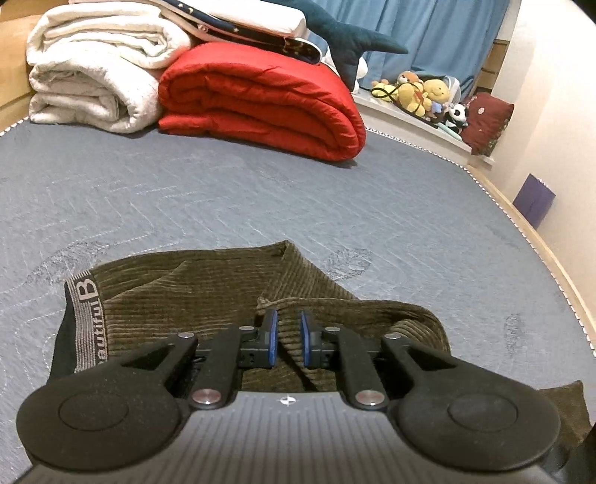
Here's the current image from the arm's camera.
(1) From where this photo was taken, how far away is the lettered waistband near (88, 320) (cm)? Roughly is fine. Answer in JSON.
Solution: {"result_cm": 23}
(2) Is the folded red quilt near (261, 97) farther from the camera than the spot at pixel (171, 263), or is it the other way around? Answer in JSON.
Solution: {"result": "folded red quilt near (261, 97)"}
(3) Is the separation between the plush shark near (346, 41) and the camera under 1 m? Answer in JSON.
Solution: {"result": true}
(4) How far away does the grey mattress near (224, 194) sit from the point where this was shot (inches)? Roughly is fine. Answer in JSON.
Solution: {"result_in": 20}
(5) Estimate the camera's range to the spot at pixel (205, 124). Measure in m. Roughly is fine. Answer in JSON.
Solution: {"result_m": 0.66}
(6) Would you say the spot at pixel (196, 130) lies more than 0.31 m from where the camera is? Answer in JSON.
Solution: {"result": true}
